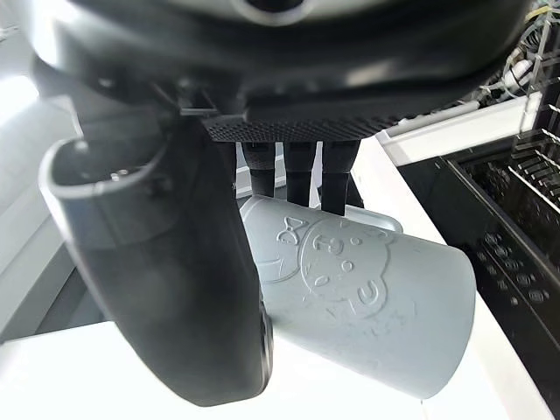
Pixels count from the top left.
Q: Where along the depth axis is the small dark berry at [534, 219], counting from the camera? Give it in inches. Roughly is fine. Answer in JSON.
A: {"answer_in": null}
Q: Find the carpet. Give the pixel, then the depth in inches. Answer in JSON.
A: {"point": null, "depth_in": null}
